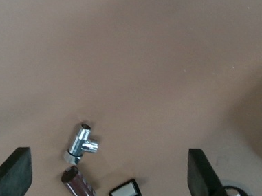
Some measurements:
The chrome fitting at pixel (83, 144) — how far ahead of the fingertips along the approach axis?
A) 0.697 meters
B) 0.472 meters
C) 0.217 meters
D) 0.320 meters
C
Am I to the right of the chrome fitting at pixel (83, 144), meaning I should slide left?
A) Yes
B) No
A
